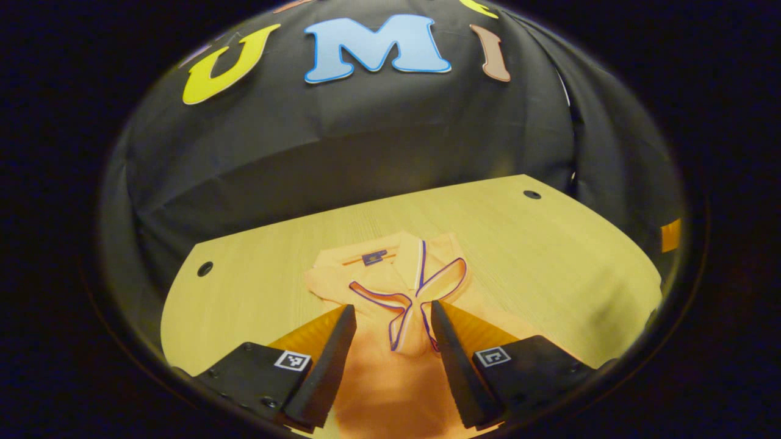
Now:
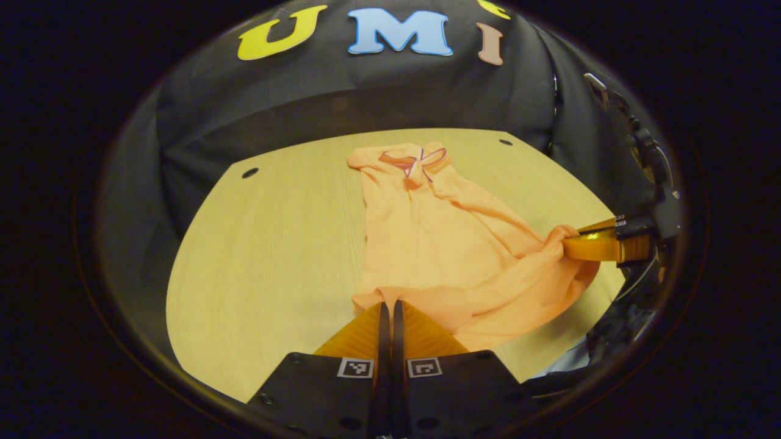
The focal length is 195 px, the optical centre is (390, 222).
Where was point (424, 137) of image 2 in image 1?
[429, 207]
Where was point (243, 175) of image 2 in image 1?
[198, 271]
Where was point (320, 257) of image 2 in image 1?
out of view
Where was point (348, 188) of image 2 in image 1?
hidden
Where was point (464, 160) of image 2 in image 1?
[500, 254]
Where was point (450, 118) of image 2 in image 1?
[460, 167]
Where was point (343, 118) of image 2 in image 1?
[311, 185]
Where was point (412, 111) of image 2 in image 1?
[406, 164]
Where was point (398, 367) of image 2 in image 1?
on the gripper
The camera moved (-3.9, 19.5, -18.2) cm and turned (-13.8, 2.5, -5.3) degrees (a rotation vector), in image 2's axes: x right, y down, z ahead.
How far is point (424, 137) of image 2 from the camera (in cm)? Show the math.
Match in image 1: (429, 207)
Lens distortion: too large to triangulate
Estimated depth ≈ 59.4 cm
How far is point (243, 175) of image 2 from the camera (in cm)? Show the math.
Match in image 1: (198, 271)
Lens distortion: too large to triangulate
Estimated depth ≈ 47.1 cm
